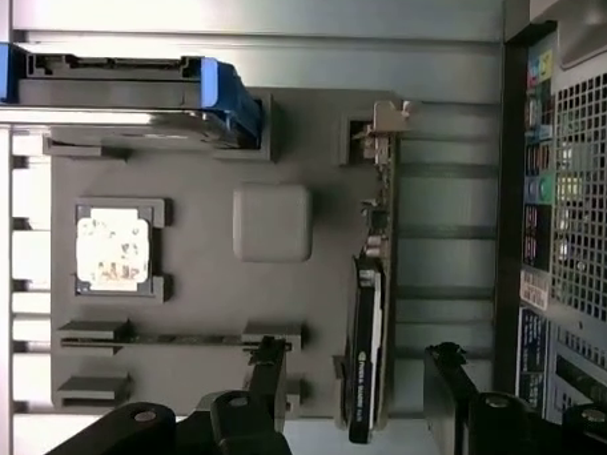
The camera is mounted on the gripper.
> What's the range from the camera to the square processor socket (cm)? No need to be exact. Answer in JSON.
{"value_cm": 31}
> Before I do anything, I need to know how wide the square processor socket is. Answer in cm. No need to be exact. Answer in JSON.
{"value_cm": 5}
